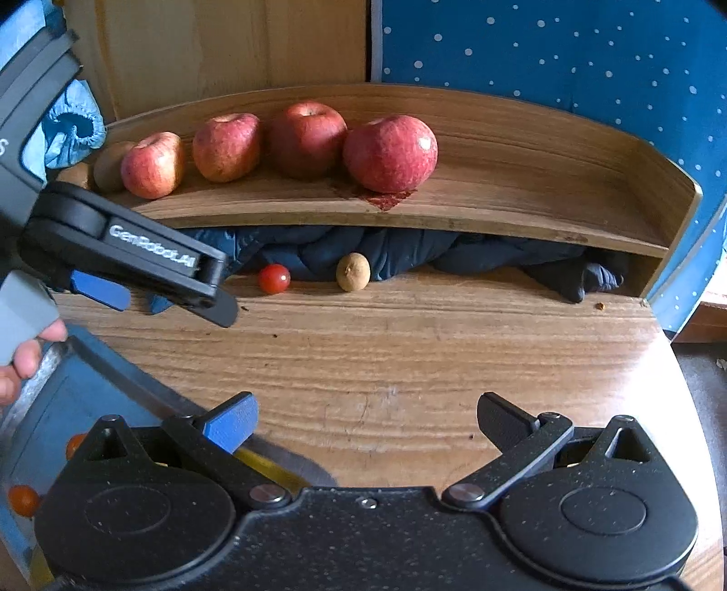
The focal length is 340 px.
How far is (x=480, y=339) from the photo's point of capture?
23.9 centimetres

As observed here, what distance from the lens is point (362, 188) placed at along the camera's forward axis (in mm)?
250

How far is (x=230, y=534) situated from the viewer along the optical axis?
1.70 inches

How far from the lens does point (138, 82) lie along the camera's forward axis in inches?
9.46

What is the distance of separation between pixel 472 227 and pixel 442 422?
0.448 ft

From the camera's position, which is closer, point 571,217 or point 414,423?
point 414,423

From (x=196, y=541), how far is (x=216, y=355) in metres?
0.207

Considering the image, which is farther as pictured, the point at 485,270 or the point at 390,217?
the point at 485,270

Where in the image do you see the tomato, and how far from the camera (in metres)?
(274,278), 0.257 metres

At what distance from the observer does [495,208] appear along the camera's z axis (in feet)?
0.779

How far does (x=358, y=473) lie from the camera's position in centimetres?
17.8

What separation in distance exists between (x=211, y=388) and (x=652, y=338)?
37.6cm

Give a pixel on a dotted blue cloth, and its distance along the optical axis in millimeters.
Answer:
[568,59], 205 millimeters

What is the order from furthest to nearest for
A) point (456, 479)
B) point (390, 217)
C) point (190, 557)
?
point (390, 217)
point (456, 479)
point (190, 557)

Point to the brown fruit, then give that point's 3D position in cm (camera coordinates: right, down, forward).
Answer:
(352, 272), at (-1.1, -3.0, 25.2)

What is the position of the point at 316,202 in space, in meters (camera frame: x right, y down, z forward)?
(-0.037, -0.081, 0.238)

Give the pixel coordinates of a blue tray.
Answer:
[55,409]

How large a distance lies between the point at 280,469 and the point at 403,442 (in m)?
0.073

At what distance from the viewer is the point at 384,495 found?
0.186 feet

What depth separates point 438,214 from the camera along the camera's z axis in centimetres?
22.9

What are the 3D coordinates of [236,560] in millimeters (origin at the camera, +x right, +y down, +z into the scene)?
(-20, 37, 38)

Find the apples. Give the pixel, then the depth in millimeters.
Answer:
[391,152], 208 millimeters
